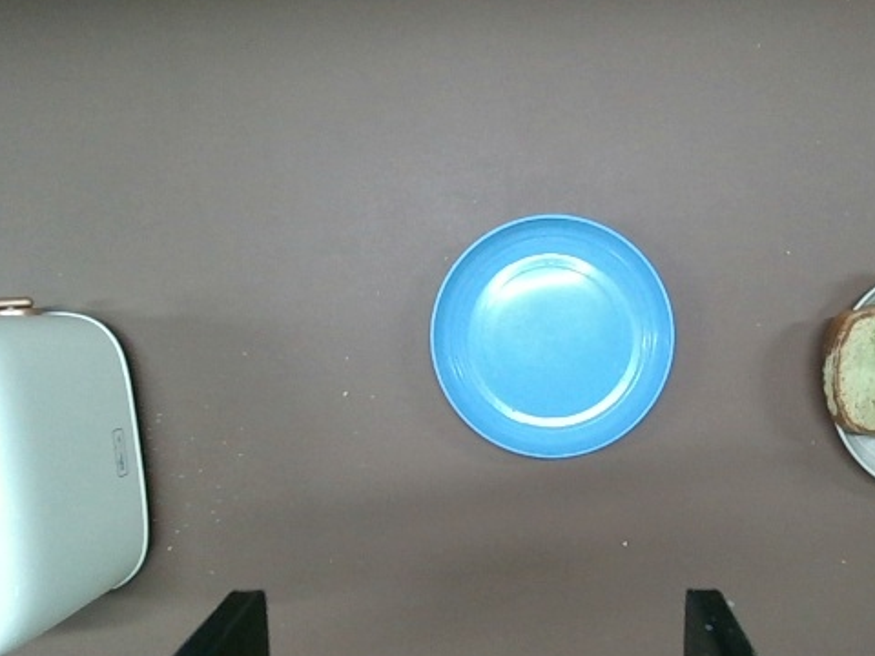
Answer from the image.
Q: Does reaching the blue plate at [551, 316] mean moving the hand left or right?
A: Pretty sure it's right.
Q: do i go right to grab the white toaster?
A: nope
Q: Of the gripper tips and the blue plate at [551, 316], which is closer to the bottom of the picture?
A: The gripper tips are nearer the bottom of the picture than the blue plate at [551, 316].
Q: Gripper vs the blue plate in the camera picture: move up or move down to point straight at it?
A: Up, in its own frame.
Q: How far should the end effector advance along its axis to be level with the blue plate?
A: Roughly 0.435 meters.
